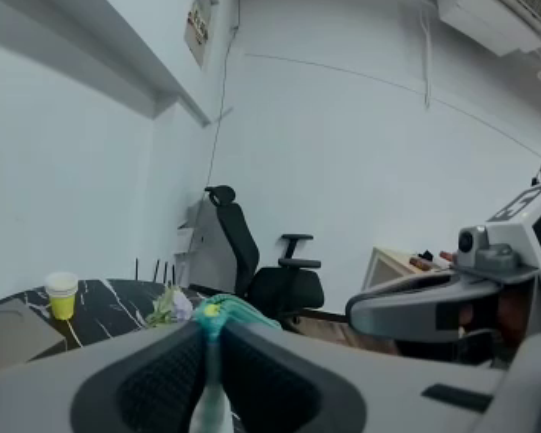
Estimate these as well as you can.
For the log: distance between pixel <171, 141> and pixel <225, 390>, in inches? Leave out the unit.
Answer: 47.1
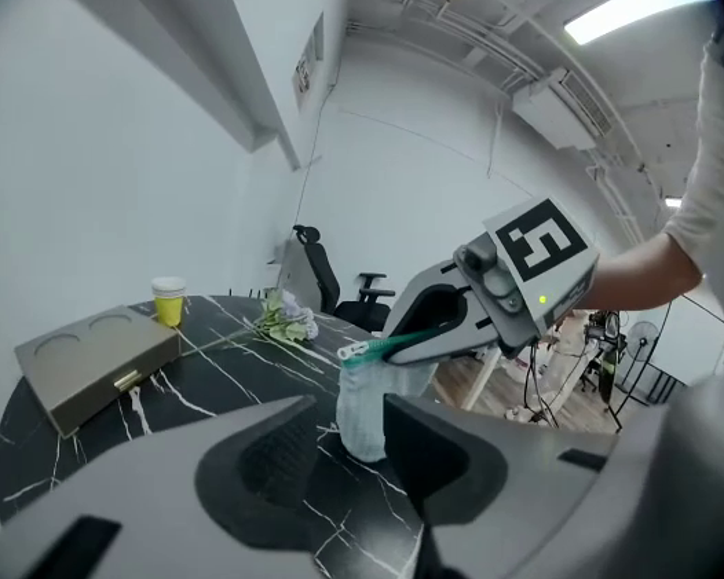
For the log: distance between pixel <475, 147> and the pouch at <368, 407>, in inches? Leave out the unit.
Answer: 101.0
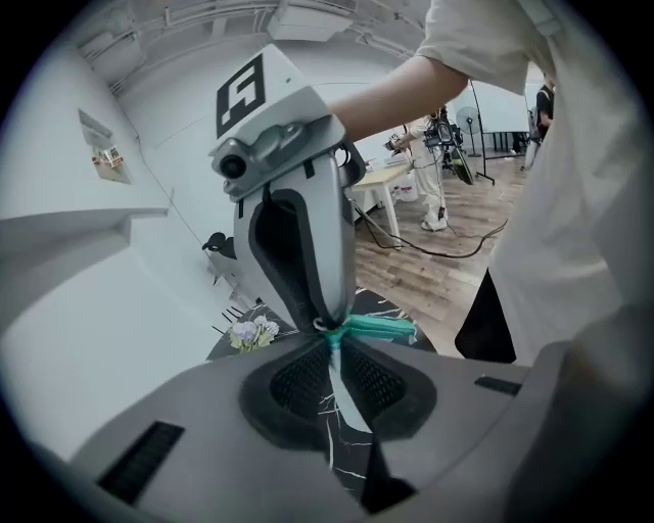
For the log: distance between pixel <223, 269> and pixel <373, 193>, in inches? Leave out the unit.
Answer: 96.1
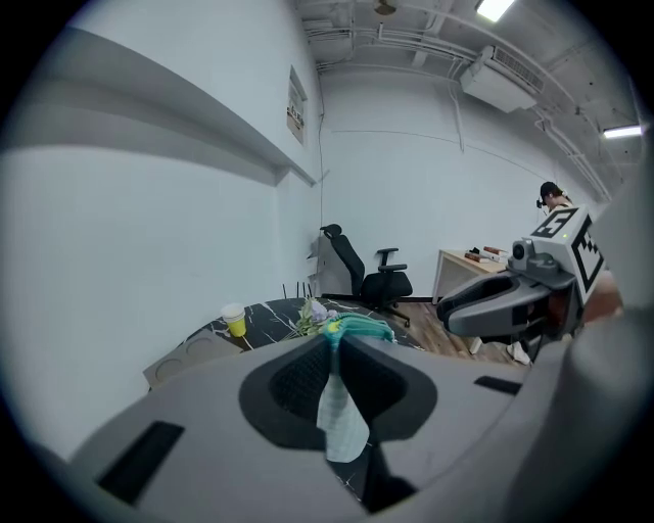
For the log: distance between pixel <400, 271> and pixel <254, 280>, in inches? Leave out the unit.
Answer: 64.3
